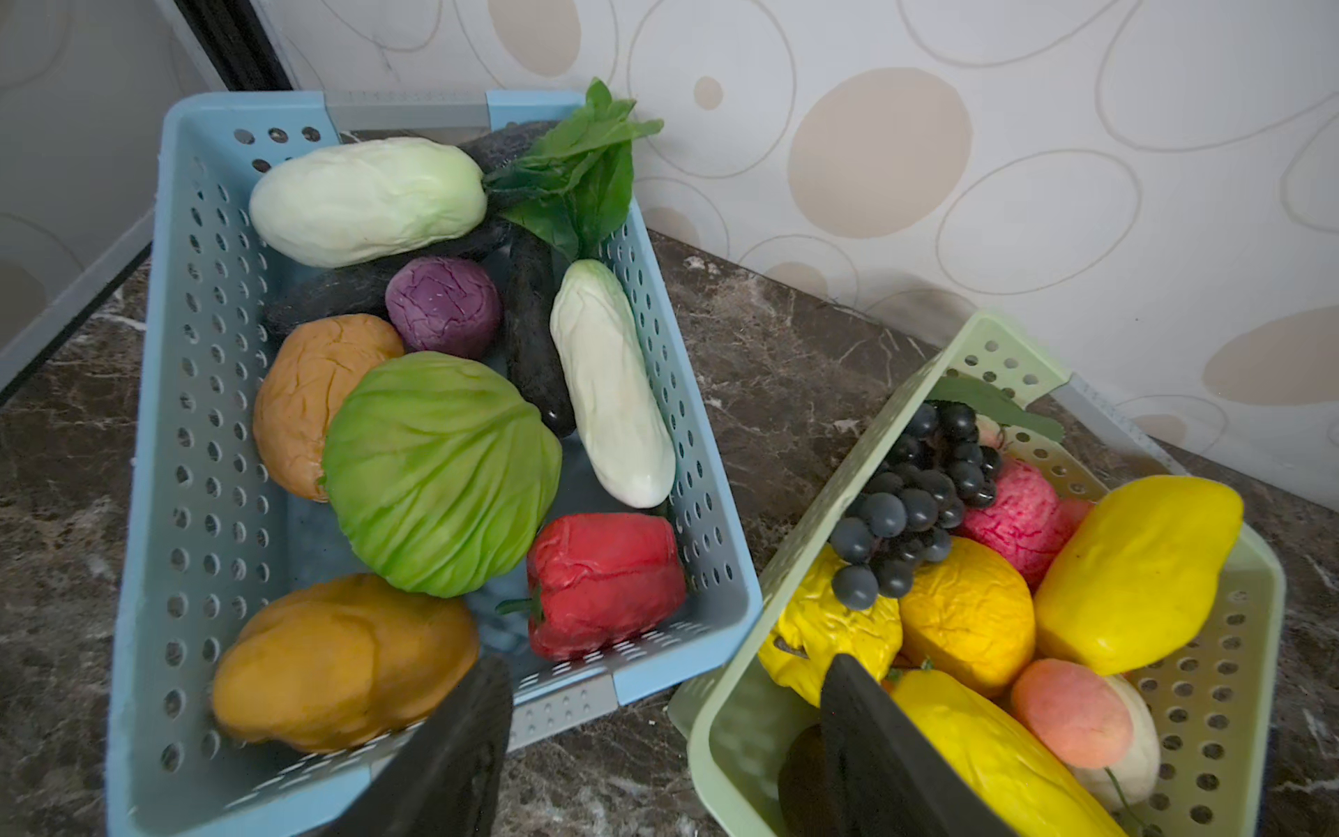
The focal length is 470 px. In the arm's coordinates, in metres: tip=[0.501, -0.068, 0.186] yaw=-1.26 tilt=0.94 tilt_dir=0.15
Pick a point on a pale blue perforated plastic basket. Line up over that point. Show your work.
Pale blue perforated plastic basket: at (230, 545)
Spot straight below the gripper: (609, 678)
Error right in the image ≈ -0.155 m
Error up in the image ≈ 0.048 m
Image right, in the arm's axes = (cos(yaw), sin(yaw)) = (cos(-1.26), sin(-1.26)) = (0.306, -0.952)
Image up, in the arm's axes = (-sin(yaw), cos(yaw)) = (0.952, 0.306)
Move = error right * image right + error up * image up = -0.155 * (0.306, -0.952) + 0.048 * (0.952, 0.306) = (-0.002, 0.162) m
Target = tip + move = (0.501, -0.068) + (-0.002, 0.162) = (0.499, 0.094) m
Length of the move = sqrt((-0.002)^2 + 0.162^2) = 0.162 m
Already lined up (within 0.02 m)? 0.162 >= 0.02, so no
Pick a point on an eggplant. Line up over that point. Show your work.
Eggplant: at (532, 289)
Spot straight below the gripper: (609, 678)
Error right in the image ≈ -0.048 m
Error up in the image ≈ 0.184 m
Image right, in the arm's axes = (cos(yaw), sin(yaw)) = (cos(-1.26), sin(-1.26)) = (0.306, -0.952)
Image up, in the arm's axes = (-sin(yaw), cos(yaw)) = (0.952, 0.306)
Move = error right * image right + error up * image up = -0.048 * (0.306, -0.952) + 0.184 * (0.952, 0.306) = (0.160, 0.102) m
Target = tip + move = (0.501, -0.068) + (0.160, 0.102) = (0.661, 0.034) m
Length of the move = sqrt(0.160^2 + 0.102^2) = 0.190 m
Already lined up (within 0.02 m)? 0.190 >= 0.02, so no
